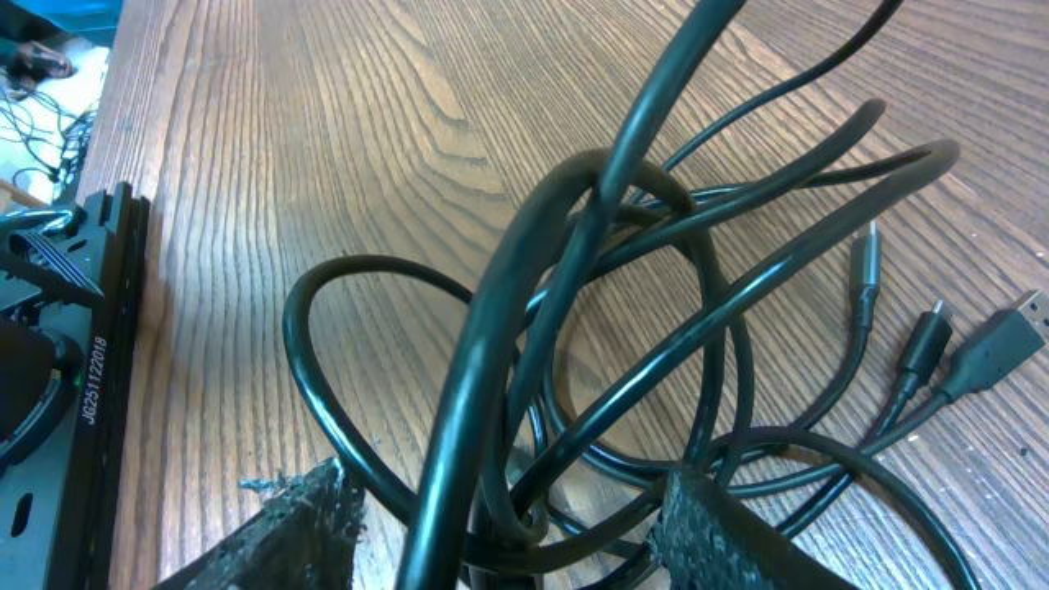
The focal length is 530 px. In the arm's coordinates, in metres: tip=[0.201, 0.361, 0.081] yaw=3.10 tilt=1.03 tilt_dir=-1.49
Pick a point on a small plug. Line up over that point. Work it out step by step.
Small plug: at (1007, 341)
Spot straight below the gripper: (519, 487)
Gap right in the picture ≈ 0.141 m
Gap up in the picture ≈ 0.057 m
Picture right, in the arm's axes = (cos(yaw), sin(yaw)) = (cos(3.10), sin(3.10)) = (-0.999, 0.042)
Picture up, in the arm's axes = (-sin(yaw), cos(yaw)) = (-0.042, -0.999)
Move = gap right * picture right + gap up * picture up = 0.141 * (-0.999, 0.042) + 0.057 * (-0.042, -0.999) = (-0.143, -0.051) m
Target = tip + move = (0.201, 0.361) + (-0.143, -0.051) = (0.058, 0.310) m
Distance to move = sqrt((-0.143)^2 + (-0.051)^2) = 0.152 m
Lined up to begin with (within 0.02 m)? 0.152 >= 0.02, so no
